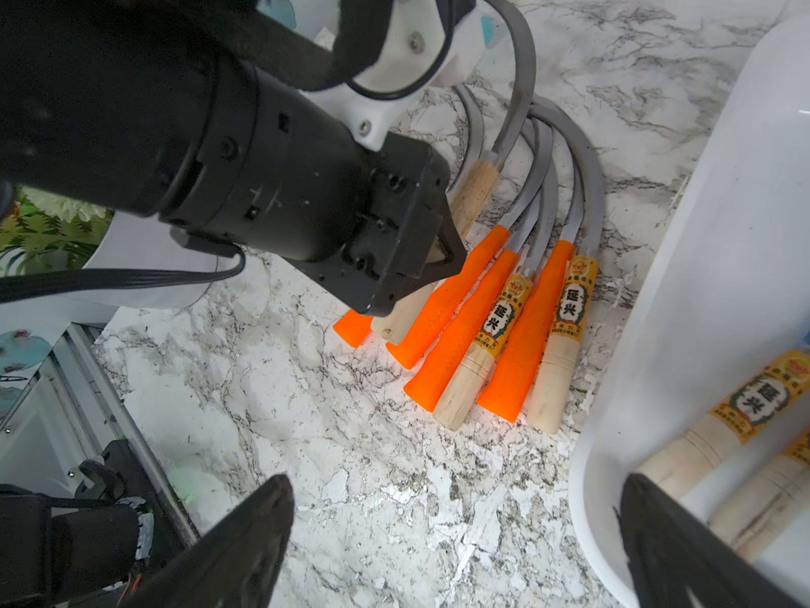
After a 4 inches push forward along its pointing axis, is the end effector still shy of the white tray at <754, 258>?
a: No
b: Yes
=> b
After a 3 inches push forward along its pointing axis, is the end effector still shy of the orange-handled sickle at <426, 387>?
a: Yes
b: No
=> a
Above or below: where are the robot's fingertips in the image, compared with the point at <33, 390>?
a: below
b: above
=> a
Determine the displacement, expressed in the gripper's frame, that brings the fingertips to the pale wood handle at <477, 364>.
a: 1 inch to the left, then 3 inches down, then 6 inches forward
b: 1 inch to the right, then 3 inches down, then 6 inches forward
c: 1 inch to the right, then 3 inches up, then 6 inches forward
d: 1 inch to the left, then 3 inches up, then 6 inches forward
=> b
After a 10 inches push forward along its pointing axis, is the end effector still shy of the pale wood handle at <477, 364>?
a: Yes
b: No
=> b
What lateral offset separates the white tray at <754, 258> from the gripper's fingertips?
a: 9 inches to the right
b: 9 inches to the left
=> a
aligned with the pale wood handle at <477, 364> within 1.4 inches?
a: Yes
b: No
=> b
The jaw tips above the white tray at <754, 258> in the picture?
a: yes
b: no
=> b
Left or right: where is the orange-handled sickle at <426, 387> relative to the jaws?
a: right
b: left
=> b
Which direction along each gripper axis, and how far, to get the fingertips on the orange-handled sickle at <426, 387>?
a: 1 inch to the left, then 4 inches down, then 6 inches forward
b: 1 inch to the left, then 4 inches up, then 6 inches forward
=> a
